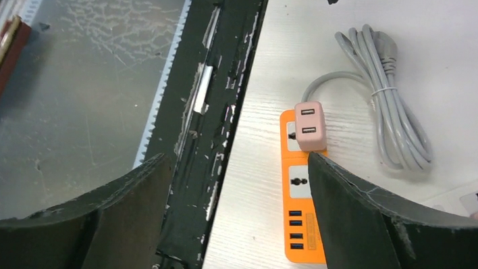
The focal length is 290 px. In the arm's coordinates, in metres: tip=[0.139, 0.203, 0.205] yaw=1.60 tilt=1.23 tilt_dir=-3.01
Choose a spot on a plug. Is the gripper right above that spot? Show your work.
Plug: pixel (308, 112)
Going straight down, the gripper lands at: (282, 192)
Offset right in the picture ≈ 0.034 m
Offset up in the picture ≈ 0.068 m
Picture right, in the arm's axes = (cos(yaw), sin(yaw)) = (cos(1.60), sin(1.60)) = (-0.029, 1.000)
Picture up, in the arm's axes = (-sin(yaw), cos(yaw)) = (-1.000, -0.029)
Move = offset right × picture right + offset up × picture up = 0.034 × (-0.029, 1.000) + 0.068 × (-1.000, -0.029) = (-0.069, 0.032) m
Goal = tip + move = (0.139, 0.203) + (-0.069, 0.032) = (0.070, 0.235) m
Length of the move = √((-0.069)² + 0.032²) = 0.076 m
Lined up (within 0.02 m)? 0.076 ≥ 0.02, so no
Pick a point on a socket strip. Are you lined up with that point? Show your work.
Socket strip: pixel (302, 239)
Going straight down, the gripper lands at: (282, 192)
Offset right in the picture ≈ 0.019 m
Offset up in the picture ≈ -0.047 m
Picture right, in the arm's axes = (cos(yaw), sin(yaw)) = (cos(1.60), sin(1.60)) = (-0.029, 1.000)
Picture up, in the arm's axes = (-sin(yaw), cos(yaw)) = (-1.000, -0.029)
Move = offset right × picture right + offset up × picture up = 0.019 × (-0.029, 1.000) + (-0.047) × (-1.000, -0.029) = (0.046, 0.020) m
Goal = tip + move = (0.139, 0.203) + (0.046, 0.020) = (0.185, 0.223) m
Length of the move = √(0.046² + 0.020²) = 0.050 m
Lined up (within 0.02 m)? 0.050 ≥ 0.02, so no
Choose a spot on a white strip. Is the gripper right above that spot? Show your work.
White strip: pixel (150, 126)
Going straight down, the gripper lands at: (282, 192)
Offset right in the picture ≈ -0.186 m
Offset up in the picture ≈ 0.098 m
Picture right, in the arm's axes = (cos(yaw), sin(yaw)) = (cos(1.60), sin(1.60)) = (-0.029, 1.000)
Picture up, in the arm's axes = (-sin(yaw), cos(yaw)) = (-1.000, -0.029)
Move = offset right × picture right + offset up × picture up = -0.186 × (-0.029, 1.000) + 0.098 × (-1.000, -0.029) = (-0.093, -0.189) m
Goal = tip + move = (0.139, 0.203) + (-0.093, -0.189) = (0.046, 0.014) m
Length of the move = √((-0.093)² + (-0.189)²) = 0.211 m
Lined up (within 0.02 m)? 0.211 ≥ 0.02, so no
